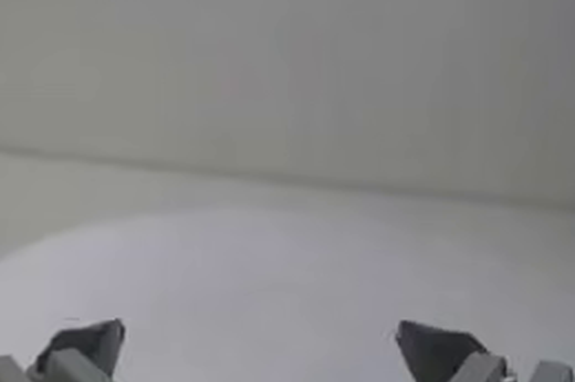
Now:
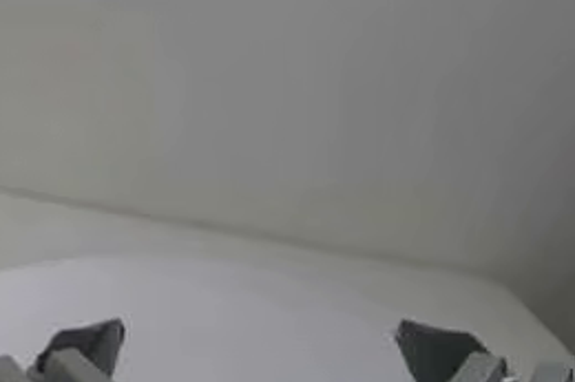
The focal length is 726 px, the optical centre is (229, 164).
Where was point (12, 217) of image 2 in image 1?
[86, 184]
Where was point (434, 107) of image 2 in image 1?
[521, 34]
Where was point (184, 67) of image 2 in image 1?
[248, 16]
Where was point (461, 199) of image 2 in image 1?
[557, 133]
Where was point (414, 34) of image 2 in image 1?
out of view
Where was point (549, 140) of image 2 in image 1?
out of view
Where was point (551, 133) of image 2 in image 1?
out of view
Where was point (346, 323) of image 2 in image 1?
[435, 268]
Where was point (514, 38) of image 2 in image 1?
out of view
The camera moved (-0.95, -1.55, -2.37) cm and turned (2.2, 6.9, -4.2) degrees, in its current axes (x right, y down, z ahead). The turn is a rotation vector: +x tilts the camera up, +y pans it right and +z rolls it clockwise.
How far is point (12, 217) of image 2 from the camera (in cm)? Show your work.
Same point in image 1: (86, 184)
Lens distortion: small
Corrected for the turn = (86, 184) rotated by (-2.2, -6.9, 4.2) degrees = (-10, 199)
Disparity in x = -10 - 12 = -22 px
Pixels from centre = -10 - 229 = -239 px
Depth = (focal length * move right - pixels from centre * move ahead) / disparity = (726 * (-0.95) - (-239) * (-2.37)) / (-22) = (-689.7 - 566.43) / (-22) = -1256.13 / (-22) = 57.1 cm
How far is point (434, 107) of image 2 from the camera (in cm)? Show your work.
Same point in image 1: (521, 34)
Lens distortion: small
Corrected for the turn = (521, 34) rotated by (-2.2, -6.9, 4.2) degrees = (430, 85)
Disparity in y = 85 - 107 = -22 px
Pixels from centre = 85 - 164 = -79 px
Depth = (focal length * move down - pixels from centre * move ahead) / disparity = (726 * (-1.55) - (-79) * (-2.37)) / (-22) = (-1125.3 - 187.23) / (-22) = -1312.53 / (-22) = 59.7 cm
